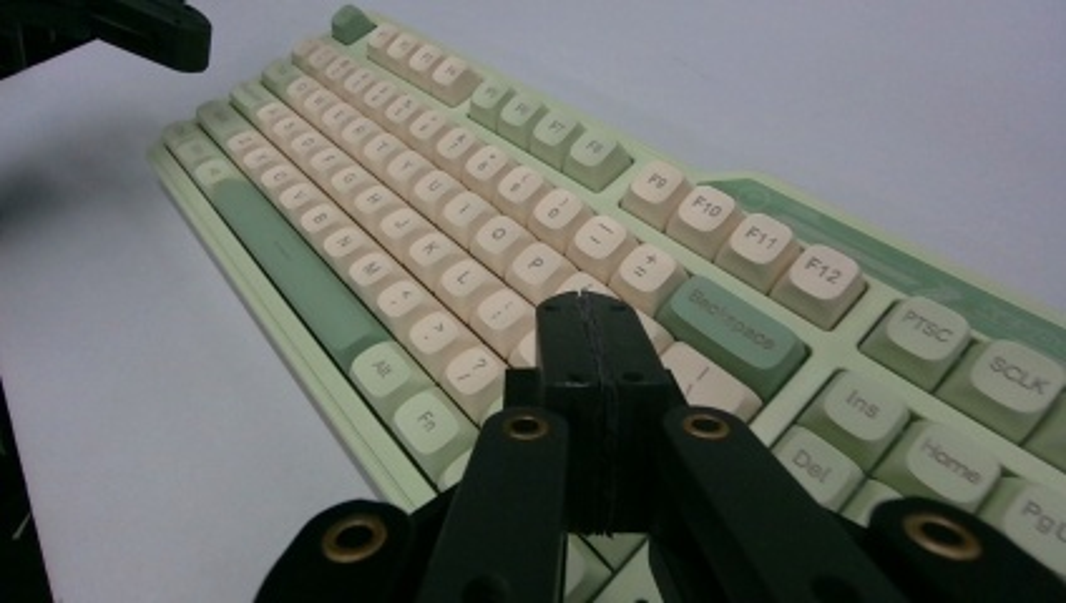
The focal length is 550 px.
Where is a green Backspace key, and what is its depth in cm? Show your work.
Pixel: (732, 330)
Endpoints: (674, 292), (791, 374)
Size in pixels = sqrt((791 - 674)^2 + (374 - 292)^2) = 143 px
Actual size ≈ 3.6 cm
Distance = focal length * actual size / size in pixels = 550 * 3.6 / 143 = 13.8 cm
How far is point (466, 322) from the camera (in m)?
0.170
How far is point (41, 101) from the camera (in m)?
0.369
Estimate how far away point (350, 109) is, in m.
0.242
